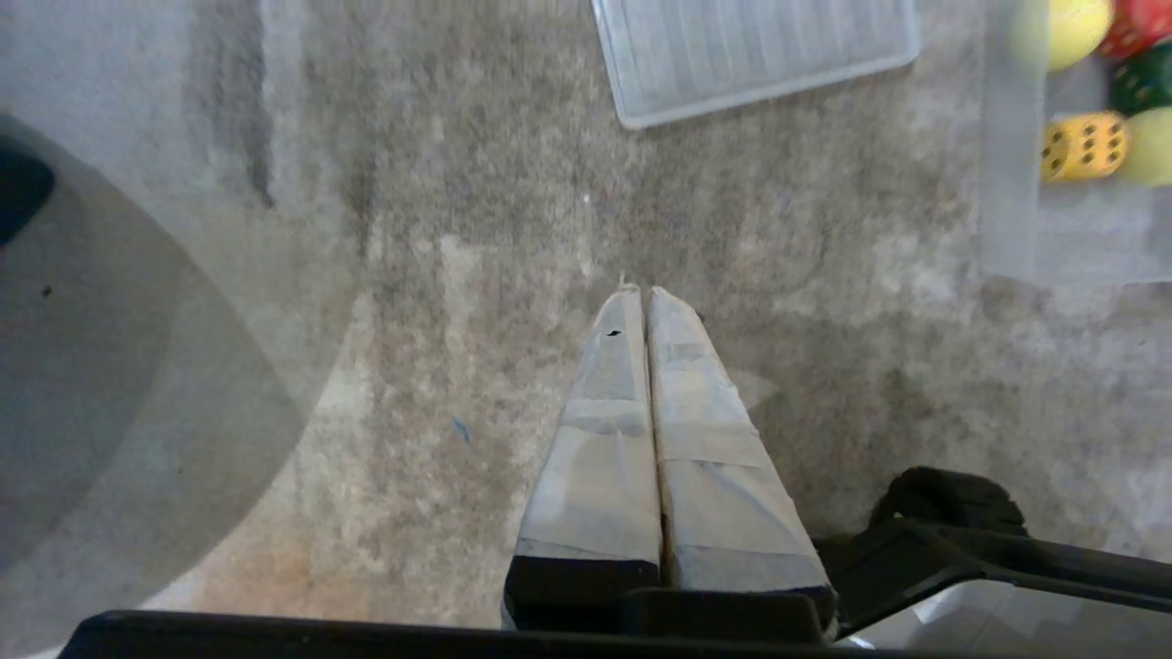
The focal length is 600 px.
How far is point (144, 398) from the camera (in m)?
0.58
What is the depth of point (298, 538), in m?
0.59
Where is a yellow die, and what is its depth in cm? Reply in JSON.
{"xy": [1082, 147], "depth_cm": 48.4}
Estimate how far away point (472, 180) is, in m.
0.55
